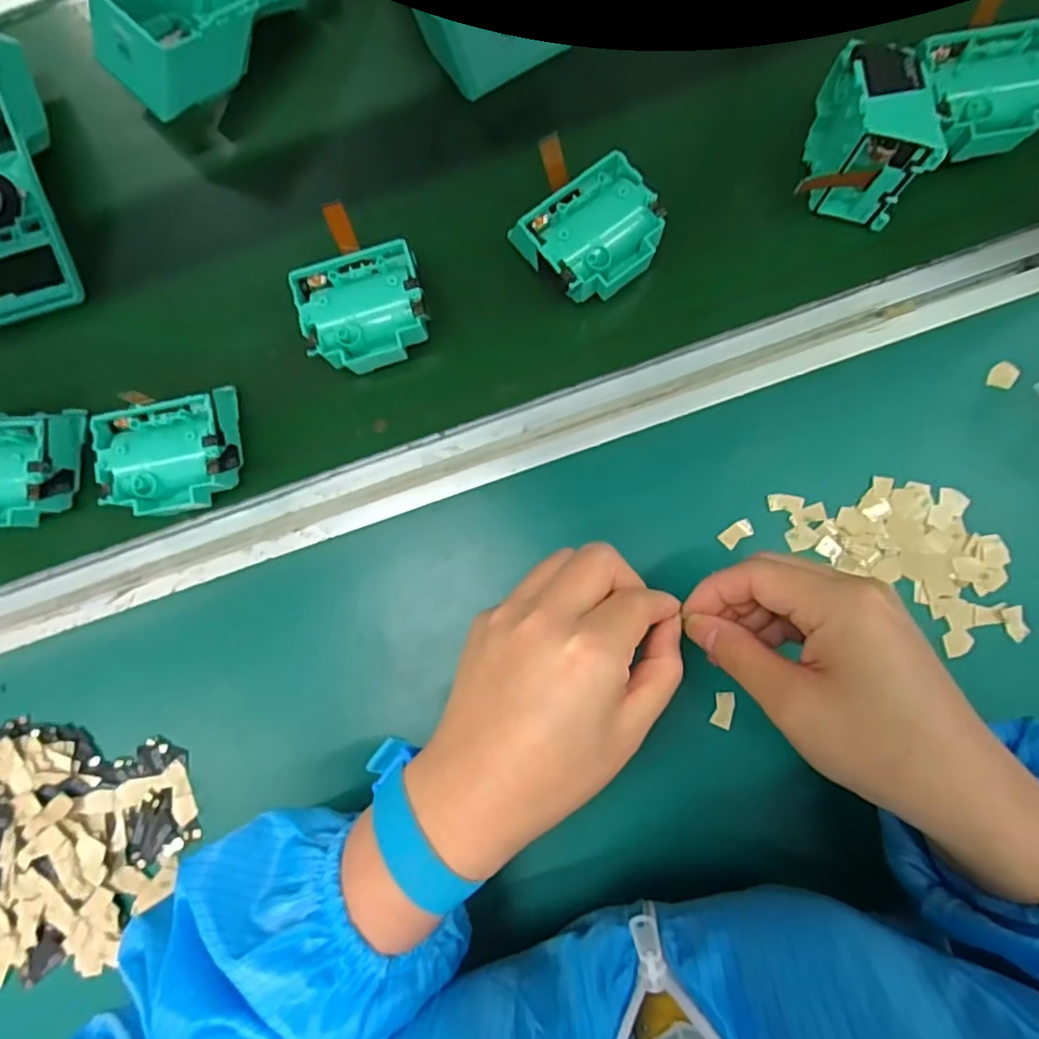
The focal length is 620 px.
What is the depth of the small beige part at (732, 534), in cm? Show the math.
Edges: (722, 545), (751, 523)
Actual size ≈ 2.1 cm
Size in the image = √((751 - 722)² + (545 - 523)²) = 36 px
Distance from the camera = focal length · actual size / size in the image = 620 · 2.1 / 36 = 36.2 cm
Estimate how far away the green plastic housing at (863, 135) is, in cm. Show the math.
Edges: (872, 41), (872, 231)
Actual size ≈ 10.8 cm
Size in the image = 231 - 41 = 190 px
Distance from the camera = focal length · actual size / size in the image = 620 · 10.8 / 190 = 35.2 cm
